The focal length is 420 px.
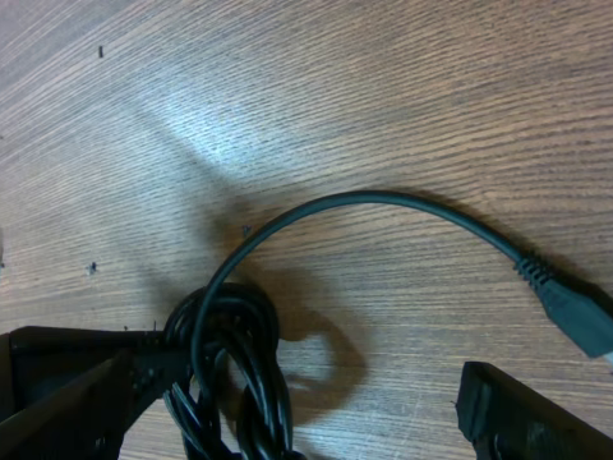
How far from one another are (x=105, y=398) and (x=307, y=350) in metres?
0.144

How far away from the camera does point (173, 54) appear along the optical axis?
0.218 meters

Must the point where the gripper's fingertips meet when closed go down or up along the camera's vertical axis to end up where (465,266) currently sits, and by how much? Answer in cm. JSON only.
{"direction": "up", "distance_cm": 2.0}

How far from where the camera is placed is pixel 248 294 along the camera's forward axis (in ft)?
0.709

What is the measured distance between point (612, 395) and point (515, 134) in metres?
0.106

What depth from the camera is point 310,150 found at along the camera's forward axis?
0.634ft

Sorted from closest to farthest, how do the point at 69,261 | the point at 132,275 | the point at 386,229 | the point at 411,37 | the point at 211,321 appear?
the point at 411,37 → the point at 386,229 → the point at 211,321 → the point at 132,275 → the point at 69,261

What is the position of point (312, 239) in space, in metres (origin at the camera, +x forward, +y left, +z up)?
(0.202, -0.003, -0.005)

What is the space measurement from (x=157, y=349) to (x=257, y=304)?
0.057 meters

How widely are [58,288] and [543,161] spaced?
32.1cm

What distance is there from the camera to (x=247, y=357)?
0.653 feet

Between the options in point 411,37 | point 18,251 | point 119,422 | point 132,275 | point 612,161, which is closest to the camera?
point 119,422

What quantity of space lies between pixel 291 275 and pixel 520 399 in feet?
0.476

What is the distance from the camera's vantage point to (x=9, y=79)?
28.5cm

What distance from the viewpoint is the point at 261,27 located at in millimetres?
193

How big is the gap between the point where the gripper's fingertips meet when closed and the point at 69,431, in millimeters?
47

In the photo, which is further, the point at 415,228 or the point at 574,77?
the point at 415,228

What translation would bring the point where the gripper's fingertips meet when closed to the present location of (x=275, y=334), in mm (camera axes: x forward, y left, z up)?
(123, 15, -20)

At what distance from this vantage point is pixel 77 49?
0.819 feet

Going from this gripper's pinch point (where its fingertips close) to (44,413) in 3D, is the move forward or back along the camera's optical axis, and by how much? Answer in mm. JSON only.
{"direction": "back", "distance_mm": 29}

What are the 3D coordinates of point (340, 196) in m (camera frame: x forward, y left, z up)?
(0.188, -0.015, 0.015)

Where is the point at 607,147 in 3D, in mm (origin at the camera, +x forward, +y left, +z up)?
(143, -104, 29)

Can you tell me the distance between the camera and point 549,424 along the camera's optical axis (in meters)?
0.065

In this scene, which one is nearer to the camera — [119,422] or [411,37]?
[119,422]

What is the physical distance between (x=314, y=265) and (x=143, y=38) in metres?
0.155

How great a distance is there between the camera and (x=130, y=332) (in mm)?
220

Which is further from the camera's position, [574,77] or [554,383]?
[554,383]
